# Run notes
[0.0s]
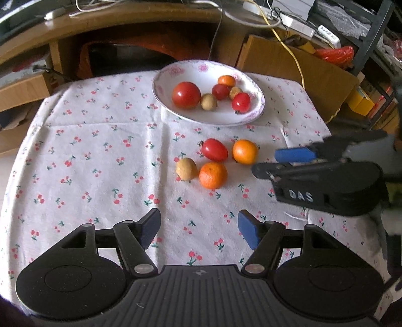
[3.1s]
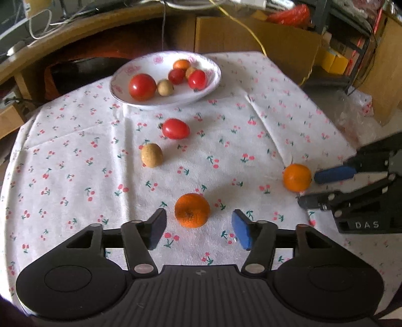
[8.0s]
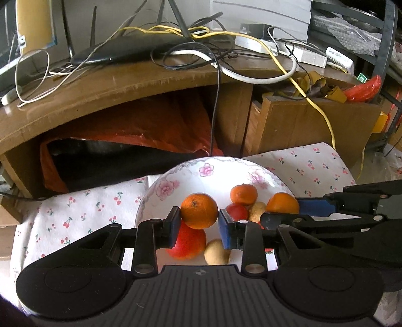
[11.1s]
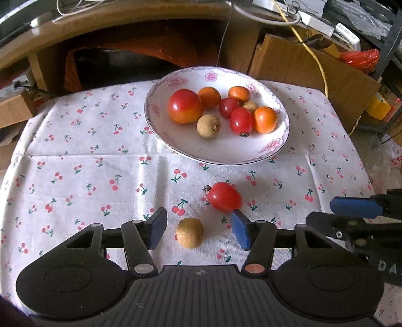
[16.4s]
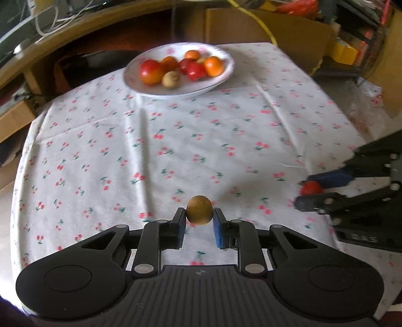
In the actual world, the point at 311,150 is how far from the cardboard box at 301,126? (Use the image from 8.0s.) About 5.1 centimeters apart.
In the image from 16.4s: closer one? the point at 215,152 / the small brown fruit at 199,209 Going with the small brown fruit at 199,209.
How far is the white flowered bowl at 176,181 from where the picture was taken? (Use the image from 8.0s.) Roughly 22.5 centimeters.
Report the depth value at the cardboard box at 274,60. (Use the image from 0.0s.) Roughly 34.5 centimeters from the viewpoint.
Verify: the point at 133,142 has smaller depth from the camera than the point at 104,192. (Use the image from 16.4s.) No
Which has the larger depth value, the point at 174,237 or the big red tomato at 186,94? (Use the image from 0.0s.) Looks like the big red tomato at 186,94.
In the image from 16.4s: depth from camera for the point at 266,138 The depth is 22.7 centimeters.
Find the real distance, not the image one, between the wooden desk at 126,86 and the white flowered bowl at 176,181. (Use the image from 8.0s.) That's roughly 12.7 centimeters.
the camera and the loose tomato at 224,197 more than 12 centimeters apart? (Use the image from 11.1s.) Yes
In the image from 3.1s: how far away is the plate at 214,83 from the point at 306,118 About 16.3 centimeters apart.
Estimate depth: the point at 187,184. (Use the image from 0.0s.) Estimated at 21.6 centimeters.
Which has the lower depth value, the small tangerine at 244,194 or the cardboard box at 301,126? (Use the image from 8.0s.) the small tangerine
